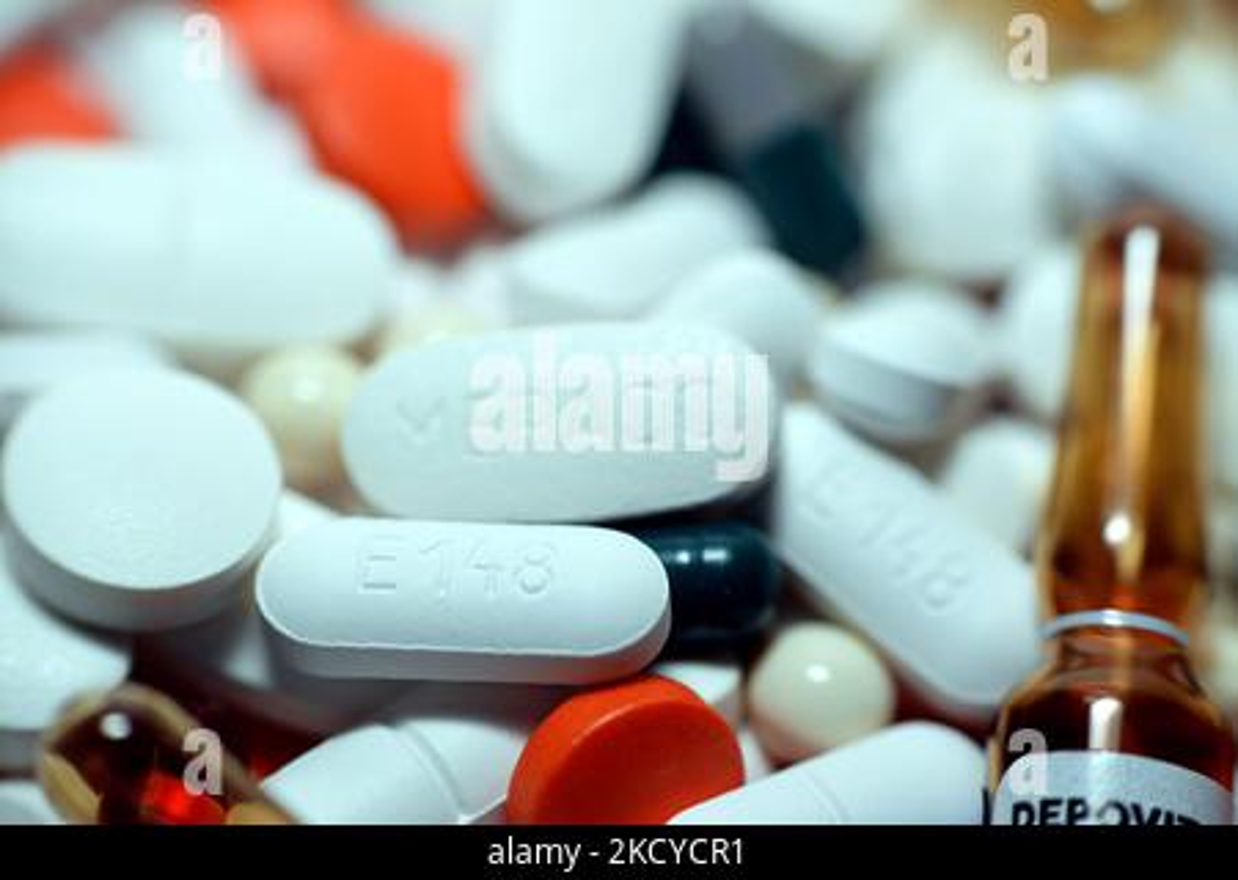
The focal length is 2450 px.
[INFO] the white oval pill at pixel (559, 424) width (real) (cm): 0.8
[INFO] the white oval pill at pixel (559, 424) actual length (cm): 1.9
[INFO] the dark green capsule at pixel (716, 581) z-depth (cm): 10.6
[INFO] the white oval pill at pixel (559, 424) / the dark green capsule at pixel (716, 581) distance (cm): 1.0
